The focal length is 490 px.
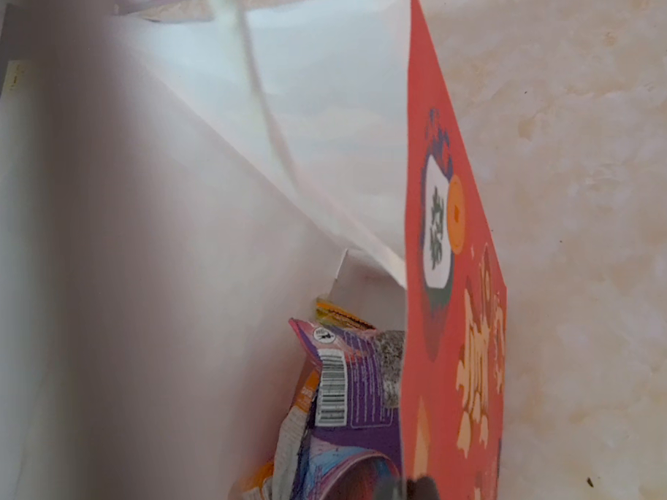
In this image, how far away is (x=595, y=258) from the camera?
34.4 cm

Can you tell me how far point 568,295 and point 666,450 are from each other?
0.109 m

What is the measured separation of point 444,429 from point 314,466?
0.133 m

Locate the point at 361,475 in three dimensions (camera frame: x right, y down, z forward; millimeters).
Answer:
(15, 98, 234)

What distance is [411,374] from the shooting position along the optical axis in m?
0.095

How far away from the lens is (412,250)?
0.097m

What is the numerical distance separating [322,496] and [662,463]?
8.65 inches

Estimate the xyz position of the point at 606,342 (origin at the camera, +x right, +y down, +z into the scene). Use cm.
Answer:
(19.2, 6.1, 32.3)

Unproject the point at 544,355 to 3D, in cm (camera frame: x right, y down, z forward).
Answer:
(15.0, 7.0, 33.3)

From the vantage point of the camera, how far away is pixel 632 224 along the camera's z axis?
0.344m

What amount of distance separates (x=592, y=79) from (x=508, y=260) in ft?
0.572

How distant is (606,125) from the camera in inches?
14.83

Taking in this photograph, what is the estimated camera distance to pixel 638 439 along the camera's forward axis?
0.979 ft

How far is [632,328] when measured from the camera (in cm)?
32.0

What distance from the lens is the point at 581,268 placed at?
0.345 metres

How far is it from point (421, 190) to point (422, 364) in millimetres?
34

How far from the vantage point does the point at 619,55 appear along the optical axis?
395 mm

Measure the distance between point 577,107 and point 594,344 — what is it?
18.9 cm
